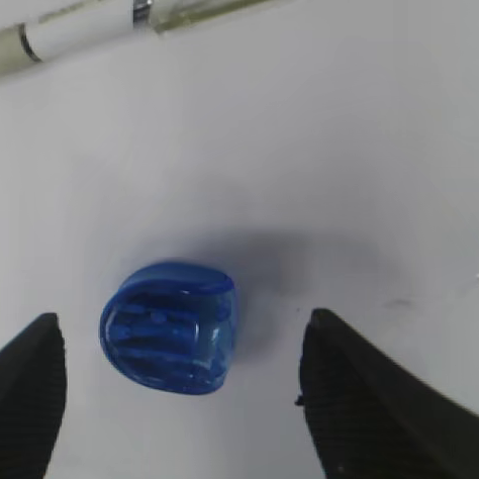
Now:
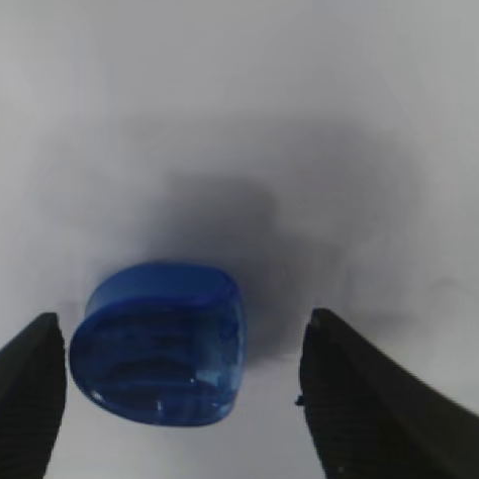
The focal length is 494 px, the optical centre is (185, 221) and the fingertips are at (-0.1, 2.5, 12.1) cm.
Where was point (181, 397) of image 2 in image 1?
[184, 369]
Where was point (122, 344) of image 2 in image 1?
[142, 318]
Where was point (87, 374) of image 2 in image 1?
[114, 341]
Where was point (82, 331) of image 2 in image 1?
[112, 304]
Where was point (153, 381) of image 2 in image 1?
[163, 353]
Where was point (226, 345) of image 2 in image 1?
[221, 327]
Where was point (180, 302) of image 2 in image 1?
[188, 286]
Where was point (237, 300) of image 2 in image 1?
[233, 294]
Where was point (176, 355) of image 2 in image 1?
[182, 333]
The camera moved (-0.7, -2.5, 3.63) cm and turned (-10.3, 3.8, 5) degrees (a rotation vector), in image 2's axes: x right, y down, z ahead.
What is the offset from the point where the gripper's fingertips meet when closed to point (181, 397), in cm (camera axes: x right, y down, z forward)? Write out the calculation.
In image 1: (184, 369)
Lens distortion: small
Corrected for the turn = (184, 369) rotated by (10.3, -3.8, -5) degrees = (160, 277)
Parallax in y = 277 − 397 = -120 px
Pixels from centre = 277 − 221 = 56 px
Depth = (focal length × move down − pixels from centre × move ahead) ÷ parallax = (494 × (-2.5) − 56 × 3.63) ÷ (-120) = (-1235 − 203.28) ÷ (-120) = -1438.28 ÷ (-120) = 12.0 cm
Right of the camera = (x − centre x) × depth ÷ focal length = (181 − 185) × 12.0 ÷ 494 = -0.1 cm
Down from the camera = (y − centre y) × depth ÷ focal length = (397 − 221) × 12.0 ÷ 494 = 4.3 cm
From the fingertips = (right, down, depth) − fingertips = (-0.1, 4.3, 12.0) − (-0.1, 2.5, 12.1) = (0.0, 1.8, -0.1) cm
Would the fingertips close on that exact spot? maybe
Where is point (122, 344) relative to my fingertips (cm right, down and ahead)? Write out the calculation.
In image 1: (142, 318)
Lens distortion: small
Corrected for the turn = (142, 318) rotated by (10.3, -3.8, -5) degrees = (115, 233)
Parallax in y = 233 − 344 = -111 px
Pixels from centre = 233 − 221 = 12 px
Depth = (focal length × move down − pixels from centre × move ahead) ÷ parallax = (494 × (-2.5) − 12 × 3.63) ÷ (-111) = (-1235 − 43.56) ÷ (-111) = -1278.56 ÷ (-111) = 11.5 cm
Right of the camera = (x − centre x) × depth ÷ focal length = (122 − 185) × 11.5 ÷ 494 = -1.5 cm
Down from the camera = (y − centre y) × depth ÷ focal length = (344 − 221) × 11.5 ÷ 494 = 2.9 cm
From the fingertips = (right, down, depth) − fingertips = (-1.5, 2.9, 11.5) − (-0.1, 2.5, 12.1) = (-1.4, 0.4, -0.6) cm
Would the fingertips close on that exact spot? yes
